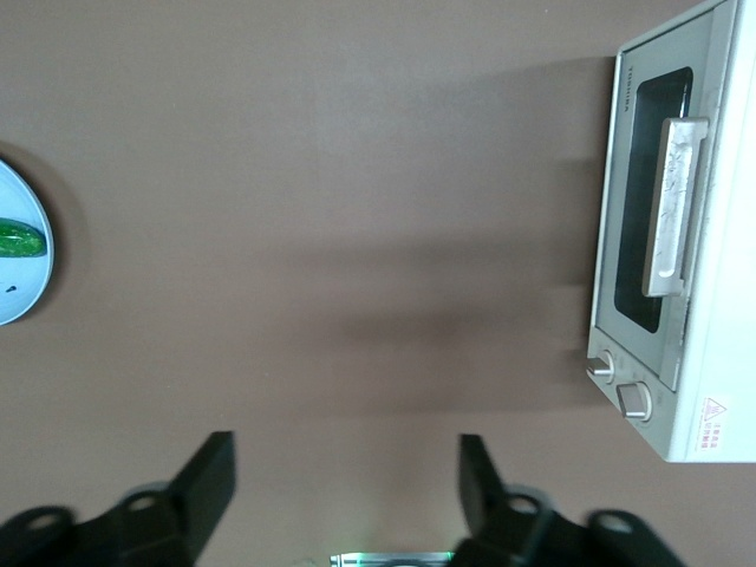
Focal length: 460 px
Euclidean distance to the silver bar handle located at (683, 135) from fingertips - 13.1 inches
